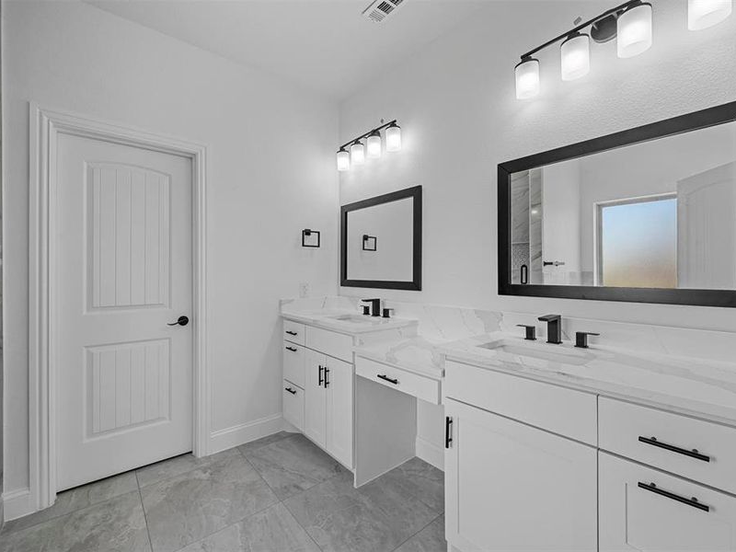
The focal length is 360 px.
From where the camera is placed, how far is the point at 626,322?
154 centimetres

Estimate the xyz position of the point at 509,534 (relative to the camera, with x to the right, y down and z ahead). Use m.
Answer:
(0.52, 0.96, 1.34)

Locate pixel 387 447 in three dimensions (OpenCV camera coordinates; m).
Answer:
(0.11, 1.05, 2.18)

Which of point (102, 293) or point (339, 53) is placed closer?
point (102, 293)

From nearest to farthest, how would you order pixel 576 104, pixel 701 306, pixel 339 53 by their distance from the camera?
pixel 701 306 < pixel 576 104 < pixel 339 53

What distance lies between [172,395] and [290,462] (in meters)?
0.89

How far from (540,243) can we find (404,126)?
1.25 meters

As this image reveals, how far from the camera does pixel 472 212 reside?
2.09 metres

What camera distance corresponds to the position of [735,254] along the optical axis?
1.32 m

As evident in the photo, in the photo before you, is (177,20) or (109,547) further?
(177,20)

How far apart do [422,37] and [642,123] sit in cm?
140

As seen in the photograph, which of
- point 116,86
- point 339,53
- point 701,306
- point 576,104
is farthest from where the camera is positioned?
point 339,53

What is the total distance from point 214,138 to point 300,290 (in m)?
1.25

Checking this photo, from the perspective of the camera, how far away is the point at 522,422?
129cm

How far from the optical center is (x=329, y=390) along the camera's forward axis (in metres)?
2.18

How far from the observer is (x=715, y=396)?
1000 millimetres

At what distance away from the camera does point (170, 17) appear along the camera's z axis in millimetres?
2025

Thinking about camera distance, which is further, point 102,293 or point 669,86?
point 102,293

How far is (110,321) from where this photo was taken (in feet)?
6.74

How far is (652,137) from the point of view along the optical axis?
1.47m

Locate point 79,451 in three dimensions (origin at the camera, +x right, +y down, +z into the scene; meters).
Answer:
(-1.65, 1.00, 1.96)

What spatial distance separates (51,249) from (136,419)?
1.12 m

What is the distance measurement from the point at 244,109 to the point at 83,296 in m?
1.62
